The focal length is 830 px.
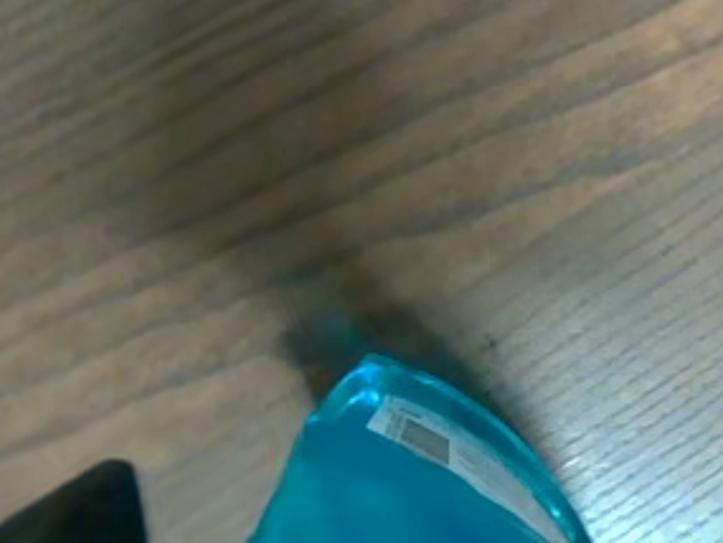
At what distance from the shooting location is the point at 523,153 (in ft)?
0.69

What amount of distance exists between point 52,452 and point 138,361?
1.21 inches

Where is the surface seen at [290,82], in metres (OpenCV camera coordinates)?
(-0.018, -0.049, 0.216)

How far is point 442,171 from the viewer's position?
0.21 m

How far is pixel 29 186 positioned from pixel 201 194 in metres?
0.04

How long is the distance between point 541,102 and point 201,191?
9.1cm

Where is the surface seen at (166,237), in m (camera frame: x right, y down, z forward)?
(-0.049, -0.009, 0.217)

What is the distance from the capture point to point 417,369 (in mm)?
210

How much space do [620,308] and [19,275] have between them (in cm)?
15.4

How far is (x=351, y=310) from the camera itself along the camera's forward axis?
213 millimetres

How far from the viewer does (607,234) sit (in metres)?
0.21

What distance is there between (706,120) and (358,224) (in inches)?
3.74

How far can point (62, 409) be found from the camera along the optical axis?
218 millimetres

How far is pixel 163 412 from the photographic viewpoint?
216mm

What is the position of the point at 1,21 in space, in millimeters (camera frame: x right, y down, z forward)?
(-94, -66, 223)

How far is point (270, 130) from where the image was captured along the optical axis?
21.6 centimetres

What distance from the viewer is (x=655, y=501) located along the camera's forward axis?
0.20 meters
